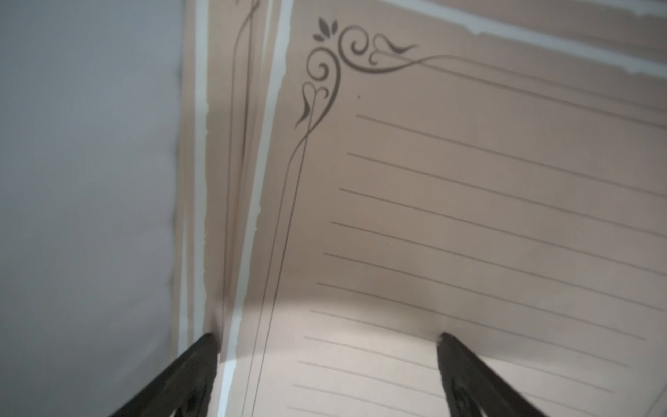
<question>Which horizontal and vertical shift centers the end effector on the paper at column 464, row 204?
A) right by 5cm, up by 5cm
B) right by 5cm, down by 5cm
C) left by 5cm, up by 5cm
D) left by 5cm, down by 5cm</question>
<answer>A</answer>
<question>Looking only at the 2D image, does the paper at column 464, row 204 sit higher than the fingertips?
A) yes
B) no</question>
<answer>A</answer>
